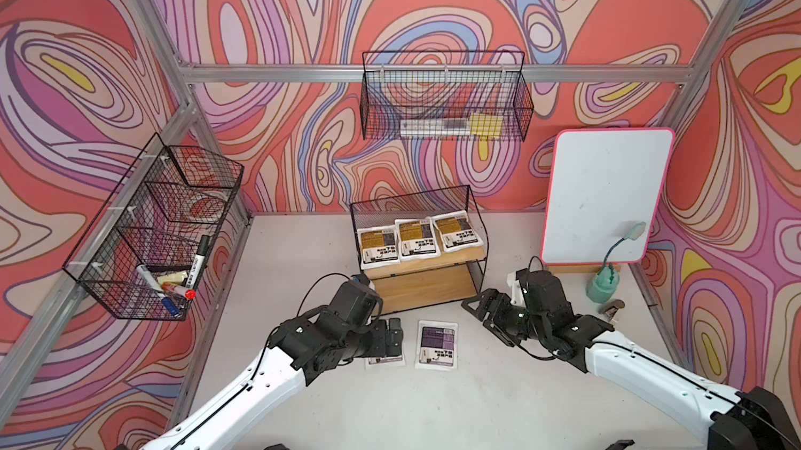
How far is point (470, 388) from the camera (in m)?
0.88
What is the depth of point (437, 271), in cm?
90.0
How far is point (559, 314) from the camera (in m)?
0.65
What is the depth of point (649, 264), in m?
1.12
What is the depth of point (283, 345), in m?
0.53
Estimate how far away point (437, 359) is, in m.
0.91
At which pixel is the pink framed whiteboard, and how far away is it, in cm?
(595, 193), 96.3 cm
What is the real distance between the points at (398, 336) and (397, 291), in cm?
33.7
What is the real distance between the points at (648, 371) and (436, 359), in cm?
48.3
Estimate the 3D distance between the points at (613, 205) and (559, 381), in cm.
45.3
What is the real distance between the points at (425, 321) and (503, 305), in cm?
27.6
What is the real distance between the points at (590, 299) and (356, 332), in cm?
68.0
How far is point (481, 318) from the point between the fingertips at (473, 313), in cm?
9.0
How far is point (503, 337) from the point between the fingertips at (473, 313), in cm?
9.5
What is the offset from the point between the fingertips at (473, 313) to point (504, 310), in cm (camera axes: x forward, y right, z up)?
-9.0, 4.4, 2.2
